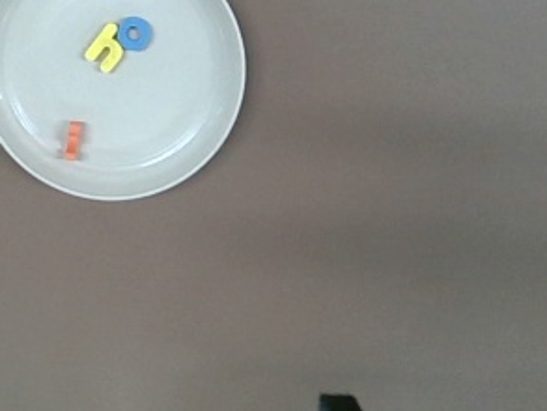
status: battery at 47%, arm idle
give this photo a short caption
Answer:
small colourful pieces on a plate
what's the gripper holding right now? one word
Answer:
nothing
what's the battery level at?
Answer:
47%
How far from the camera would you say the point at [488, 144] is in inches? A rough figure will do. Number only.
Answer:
24
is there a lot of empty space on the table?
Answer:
yes, most of the surface is bare.
